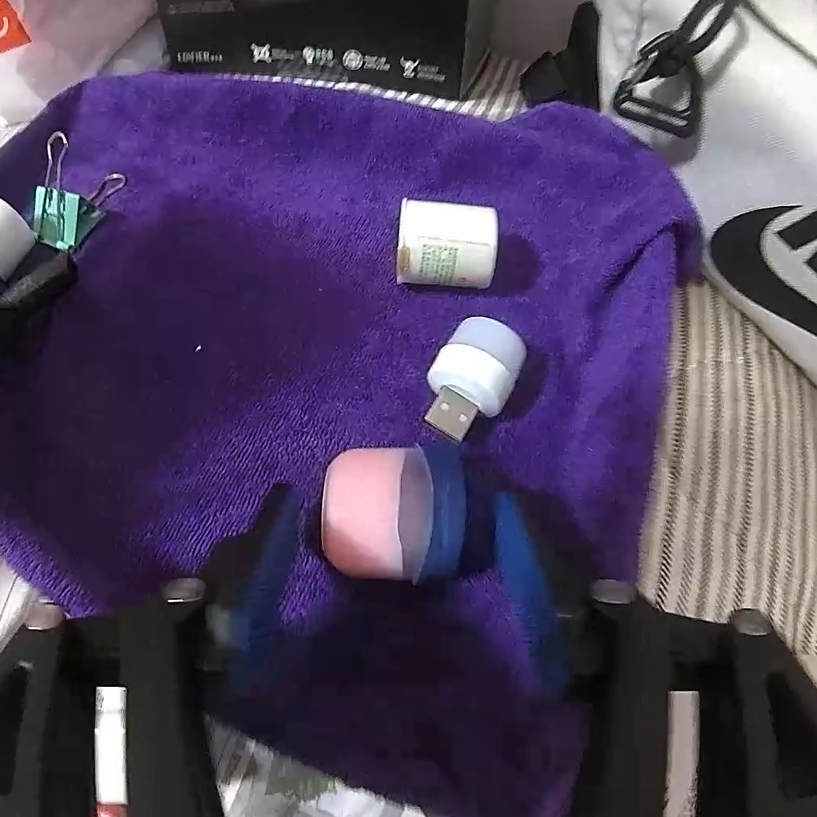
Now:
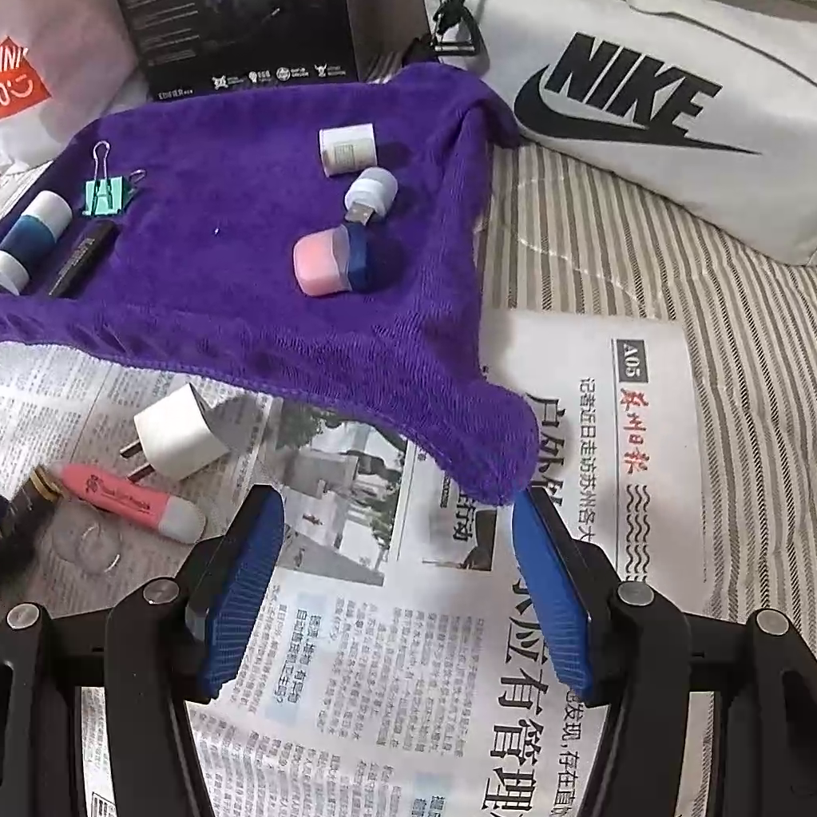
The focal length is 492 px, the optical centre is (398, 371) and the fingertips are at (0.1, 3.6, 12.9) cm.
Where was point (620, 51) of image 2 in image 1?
out of view
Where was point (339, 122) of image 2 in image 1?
[431, 179]
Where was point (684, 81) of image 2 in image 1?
out of view
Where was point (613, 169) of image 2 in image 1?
[807, 369]
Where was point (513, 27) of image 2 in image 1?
[764, 120]
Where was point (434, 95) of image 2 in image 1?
[597, 178]
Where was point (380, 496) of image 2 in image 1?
out of view
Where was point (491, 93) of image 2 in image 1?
[687, 206]
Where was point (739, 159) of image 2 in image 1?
out of view
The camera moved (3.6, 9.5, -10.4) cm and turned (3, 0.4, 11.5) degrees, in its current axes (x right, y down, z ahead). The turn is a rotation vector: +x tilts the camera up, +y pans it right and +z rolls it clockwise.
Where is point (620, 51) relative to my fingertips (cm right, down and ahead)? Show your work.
Match in image 1: out of view, so can't triangulate
Depth ~ 19.2 cm
Right of the camera ~ 11.3 cm
Down from the camera ~ -16.2 cm
Offset = (right, down, depth) - fingertips = (11.3, -16.2, 19.2) - (0.1, 3.6, 12.9) = (11.2, -19.8, 6.3) cm
Would the fingertips close on that exact spot? no
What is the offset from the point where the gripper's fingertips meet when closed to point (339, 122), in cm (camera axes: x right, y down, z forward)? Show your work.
Match in image 1: (431, 179)
Lens distortion: too large to triangulate
Depth ~ 29.5 cm
Right of the camera ~ -3.9 cm
Down from the camera ~ -16.5 cm
Offset = (right, down, depth) - fingertips = (-3.9, -16.5, 29.5) - (0.1, 3.6, 12.9) = (-4.0, -20.1, 16.6) cm
Would the fingertips close on that exact spot? no
